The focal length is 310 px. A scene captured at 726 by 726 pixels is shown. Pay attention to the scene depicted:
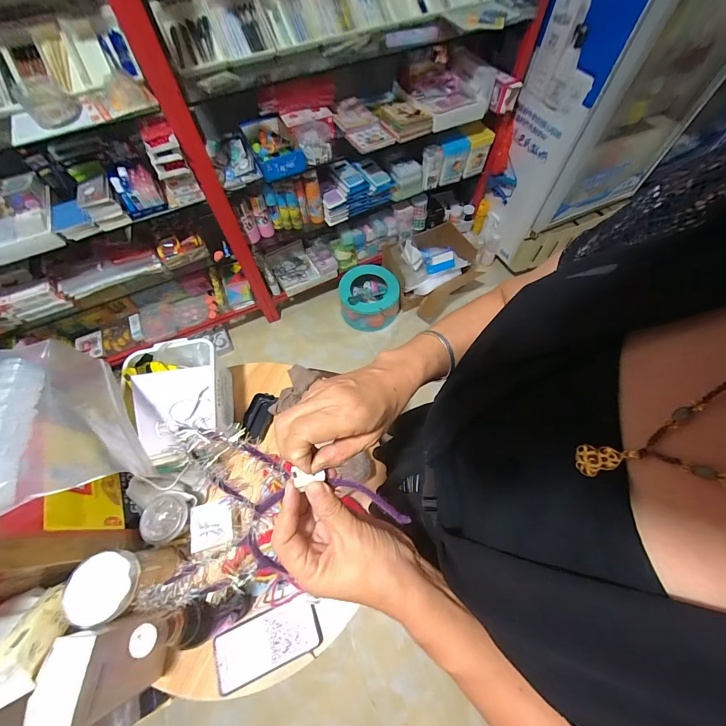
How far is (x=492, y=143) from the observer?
52.70 inches

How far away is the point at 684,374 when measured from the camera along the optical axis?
0.491ft

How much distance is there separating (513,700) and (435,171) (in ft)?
5.157

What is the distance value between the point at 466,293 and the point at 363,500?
1305 millimetres

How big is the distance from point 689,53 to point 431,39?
0.861m

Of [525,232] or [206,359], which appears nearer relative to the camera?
[206,359]

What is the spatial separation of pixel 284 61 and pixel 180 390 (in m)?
1.001

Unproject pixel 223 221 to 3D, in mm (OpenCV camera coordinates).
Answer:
(-492, -496, 1108)

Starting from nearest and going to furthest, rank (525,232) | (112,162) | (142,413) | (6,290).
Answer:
1. (142,413)
2. (112,162)
3. (6,290)
4. (525,232)

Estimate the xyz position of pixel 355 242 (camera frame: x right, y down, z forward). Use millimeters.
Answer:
(-34, -566, 1480)

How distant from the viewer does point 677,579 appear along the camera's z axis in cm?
14.0

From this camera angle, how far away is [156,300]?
1.426 metres

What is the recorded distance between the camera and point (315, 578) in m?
0.235

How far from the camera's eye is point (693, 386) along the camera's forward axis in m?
0.145

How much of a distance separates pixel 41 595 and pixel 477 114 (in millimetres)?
1752

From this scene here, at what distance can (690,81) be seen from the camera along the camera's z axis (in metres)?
1.151

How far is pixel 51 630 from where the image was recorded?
0.394 meters

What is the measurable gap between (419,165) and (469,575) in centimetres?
145.9

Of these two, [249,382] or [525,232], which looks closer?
[249,382]

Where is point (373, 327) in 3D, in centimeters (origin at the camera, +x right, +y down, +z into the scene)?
(5.1, -17.7, 157.1)

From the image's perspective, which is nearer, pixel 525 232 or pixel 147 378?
pixel 147 378

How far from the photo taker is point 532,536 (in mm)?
195

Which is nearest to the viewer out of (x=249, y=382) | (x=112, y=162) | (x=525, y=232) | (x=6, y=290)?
(x=249, y=382)
